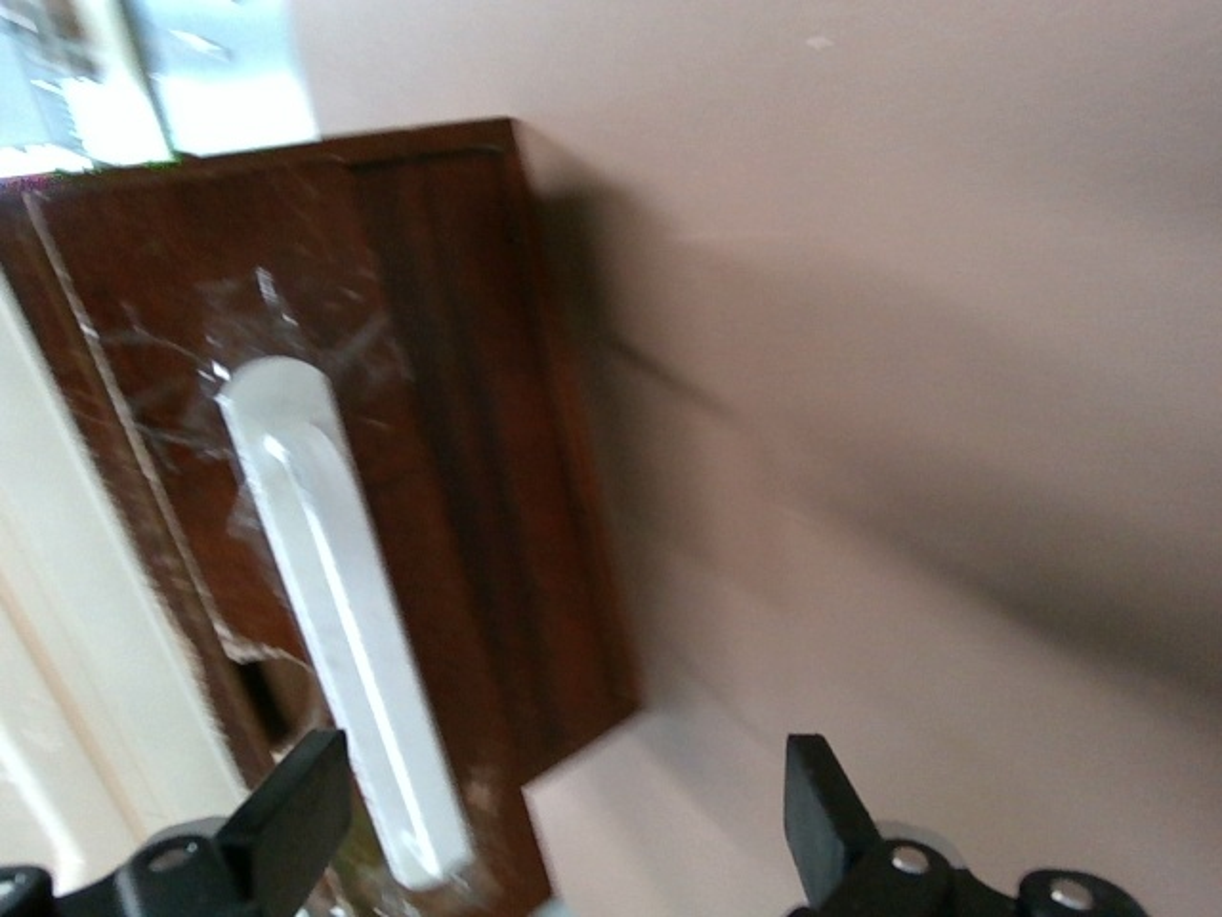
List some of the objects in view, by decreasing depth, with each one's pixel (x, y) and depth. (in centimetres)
- brown wooden cabinet: [407, 266]; 34.5 cm
- white door handle: [281, 417]; 25.2 cm

